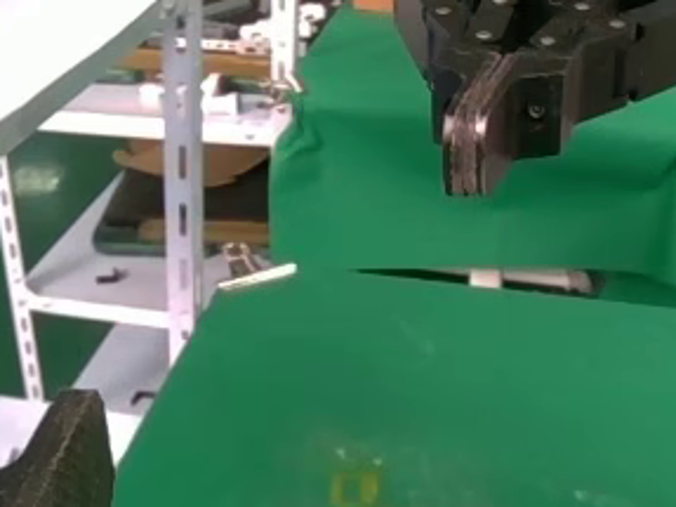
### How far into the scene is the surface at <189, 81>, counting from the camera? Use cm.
78.5 cm.

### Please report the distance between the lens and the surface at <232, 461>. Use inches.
27.7 in.

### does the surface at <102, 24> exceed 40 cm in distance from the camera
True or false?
True.

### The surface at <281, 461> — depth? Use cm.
70.6 cm.

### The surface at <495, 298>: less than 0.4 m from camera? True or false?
False.

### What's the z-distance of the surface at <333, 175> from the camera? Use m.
1.451 m.

